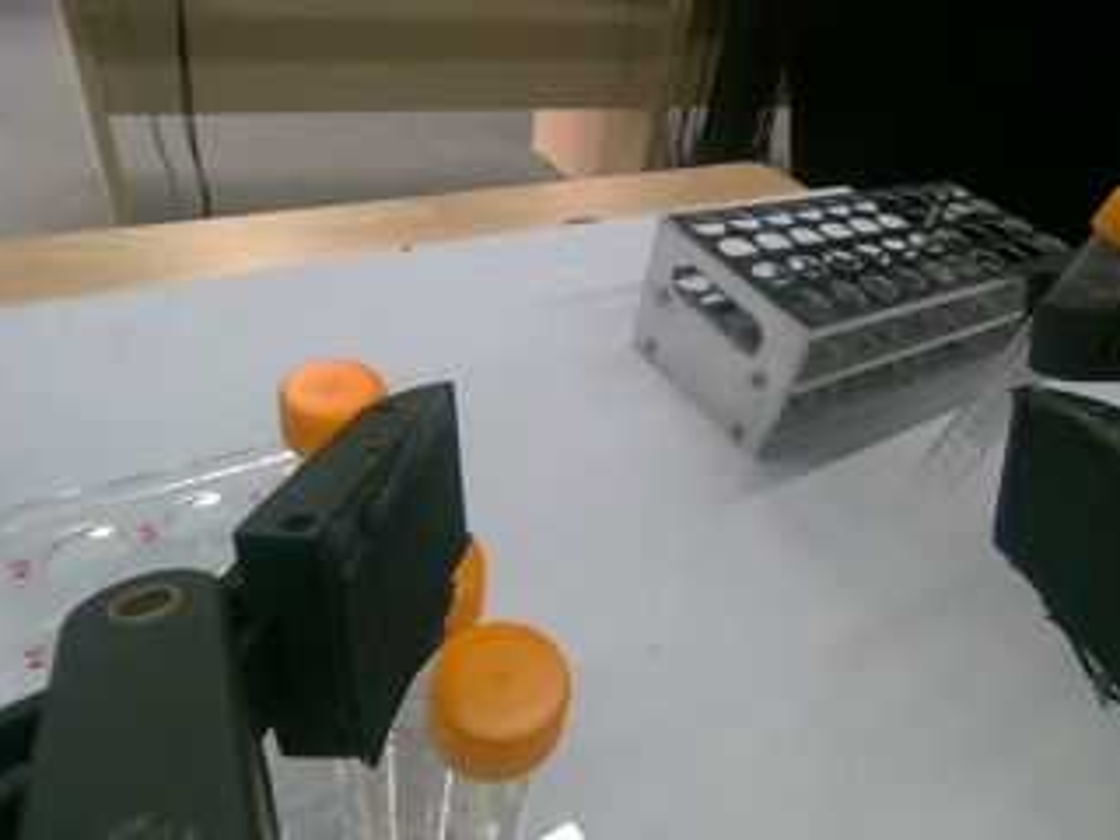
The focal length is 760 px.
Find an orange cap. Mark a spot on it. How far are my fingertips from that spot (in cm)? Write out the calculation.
Where the fingertips would meet: pixel (721, 433), depth ≈ 11.2 cm
Orange cap: pixel (502, 677), depth ≈ 11.2 cm
Forward = object depth - fingertip depth = 11.2 - 11.2 = 0.0 cm
Right of the fingertips ≈ -3.2 cm
Down from the fingertips ≈ 3.6 cm
Total distance = √(forward² + right² + down²) = √(0.0² + (-3.2)² + 3.6²) = 4.8 cm
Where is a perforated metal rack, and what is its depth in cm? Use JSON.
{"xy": [831, 306], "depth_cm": 32.5}
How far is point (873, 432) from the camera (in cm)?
38.7
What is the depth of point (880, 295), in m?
0.341
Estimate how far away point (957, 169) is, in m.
1.224
